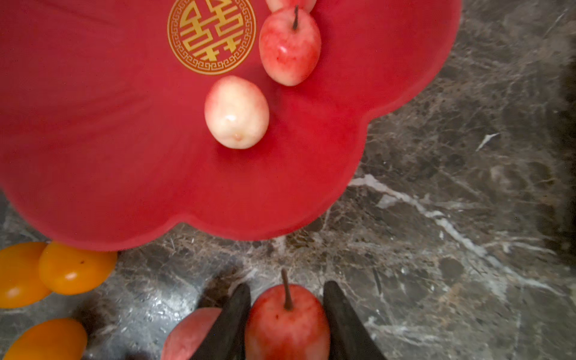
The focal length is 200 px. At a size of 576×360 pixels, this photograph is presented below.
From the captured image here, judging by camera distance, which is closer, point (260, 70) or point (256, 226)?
point (256, 226)

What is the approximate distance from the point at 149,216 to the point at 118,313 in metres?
0.09

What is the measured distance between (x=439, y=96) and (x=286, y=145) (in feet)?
0.37

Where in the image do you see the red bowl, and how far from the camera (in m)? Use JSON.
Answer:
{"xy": [124, 156], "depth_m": 0.113}

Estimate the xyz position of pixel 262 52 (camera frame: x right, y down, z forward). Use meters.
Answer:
(-0.014, -0.067, 0.114)

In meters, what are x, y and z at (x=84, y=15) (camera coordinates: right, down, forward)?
(-0.128, -0.096, 0.127)

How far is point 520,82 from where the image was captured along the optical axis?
0.14 meters

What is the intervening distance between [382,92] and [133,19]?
0.17 metres

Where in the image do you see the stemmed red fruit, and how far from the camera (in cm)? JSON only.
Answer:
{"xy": [288, 324], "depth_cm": 7.9}

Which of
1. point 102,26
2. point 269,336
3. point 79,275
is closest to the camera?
point 269,336

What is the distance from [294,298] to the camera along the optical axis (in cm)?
8.8

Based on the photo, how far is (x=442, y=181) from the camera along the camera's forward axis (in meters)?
0.14

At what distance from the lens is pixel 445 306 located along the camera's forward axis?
13.2cm

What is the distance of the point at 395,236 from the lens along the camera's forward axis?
5.27 inches

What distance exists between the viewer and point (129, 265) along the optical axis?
0.438 ft

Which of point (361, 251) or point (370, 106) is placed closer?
point (370, 106)

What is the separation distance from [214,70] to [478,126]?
0.18m

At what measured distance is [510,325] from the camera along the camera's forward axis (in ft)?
0.43

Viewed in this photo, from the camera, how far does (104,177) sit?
0.336ft
